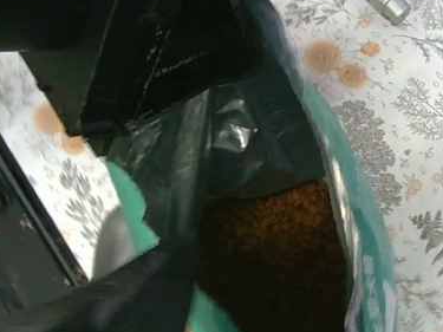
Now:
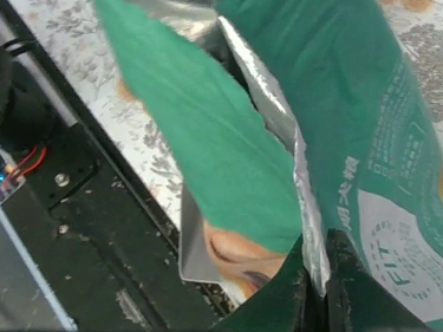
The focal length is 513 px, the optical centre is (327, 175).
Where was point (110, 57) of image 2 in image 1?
[28, 79]
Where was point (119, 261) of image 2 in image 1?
[22, 307]
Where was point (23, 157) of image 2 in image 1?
out of view
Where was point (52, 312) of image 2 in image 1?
out of view
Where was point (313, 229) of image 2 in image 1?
moved
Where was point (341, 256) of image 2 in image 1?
on the gripper
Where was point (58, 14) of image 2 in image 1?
out of view
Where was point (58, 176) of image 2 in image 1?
out of view
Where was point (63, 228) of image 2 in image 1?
out of view
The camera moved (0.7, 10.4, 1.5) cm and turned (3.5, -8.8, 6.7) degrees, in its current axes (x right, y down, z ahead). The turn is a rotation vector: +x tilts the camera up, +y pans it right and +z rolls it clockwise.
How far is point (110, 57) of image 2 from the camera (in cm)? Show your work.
In image 1: (28, 79)
Lens distortion: small
With the camera's turn undone = (28, 79) rotated by (-3.5, 8.8, -6.7) degrees = (121, 145)
Disparity in y = 145 - 57 = 88 px
Pixels from centre = 145 - 175 = -30 px
Depth = (focal length * move down - pixels from centre * move ahead) / disparity = (513 * 10.4 - (-30) * 1.5) / 88 = (5335.2 - (-45)) / 88 = 5380.2 / 88 = 61.1 cm
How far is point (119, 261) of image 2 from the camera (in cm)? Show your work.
In image 1: (22, 307)
Lens distortion: small
With the camera's turn undone = (22, 307) rotated by (-3.5, 8.8, -6.7) degrees = (133, 359)
Disparity in y = 359 - 261 = 98 px
Pixels from centre = 359 - 175 = 184 px
Depth = (focal length * move down - pixels from centre * move ahead) / disparity = (513 * 10.4 - 184 * 1.5) / 98 = (5335.2 - 276) / 98 = 5059.2 / 98 = 51.6 cm
